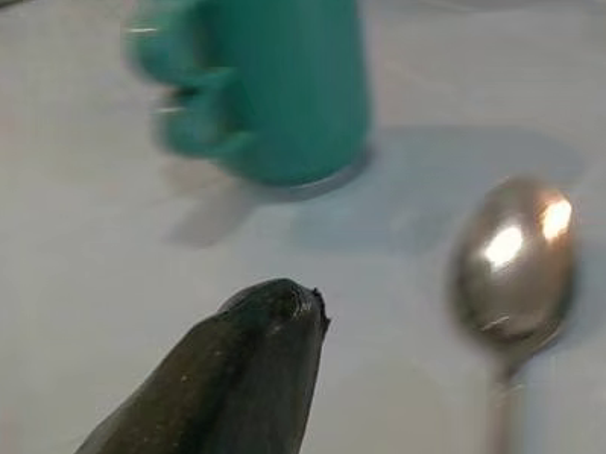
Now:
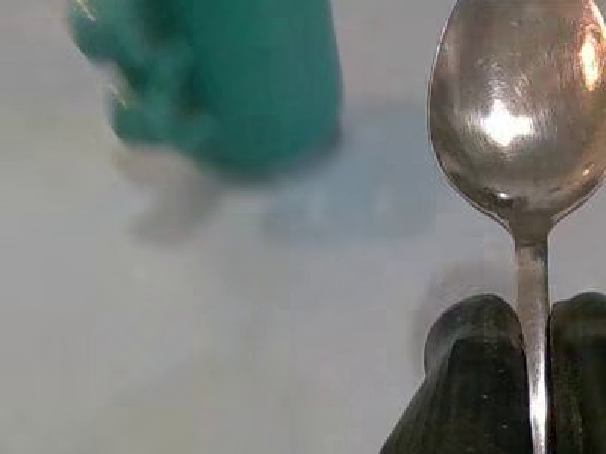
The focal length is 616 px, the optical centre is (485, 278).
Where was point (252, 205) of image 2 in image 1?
[282, 218]
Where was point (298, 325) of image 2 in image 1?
hidden
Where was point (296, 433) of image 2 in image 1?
hidden
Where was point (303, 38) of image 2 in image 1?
[336, 67]
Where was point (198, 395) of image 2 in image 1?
hidden
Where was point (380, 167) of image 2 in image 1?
[403, 189]
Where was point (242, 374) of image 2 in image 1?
hidden
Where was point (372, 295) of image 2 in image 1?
[379, 302]
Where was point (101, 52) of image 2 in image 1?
[152, 73]
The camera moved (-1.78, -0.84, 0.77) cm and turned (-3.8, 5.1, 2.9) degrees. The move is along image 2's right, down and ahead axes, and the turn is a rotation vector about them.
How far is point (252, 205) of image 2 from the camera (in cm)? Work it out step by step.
Same point in image 1: (282, 218)
Lens distortion: small
Corrected for the turn = (282, 218) rotated by (3.8, -5.1, -2.9) degrees = (213, 186)
Parallax in x = 213 - 252 = -39 px
Pixels from centre = 213 - 485 = -272 px
Depth = (focal length · move right - pixels from centre · move ahead) / parallax = (616 · (-1.78) - (-272) · 0.77) / (-39) = (-1096.48 - (-209.44)) / (-39) = -887.04 / (-39) = 22.7 cm
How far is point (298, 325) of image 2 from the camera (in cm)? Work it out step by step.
Same point in image 1: hidden, so can't triangulate
Depth ≈ 18.1 cm
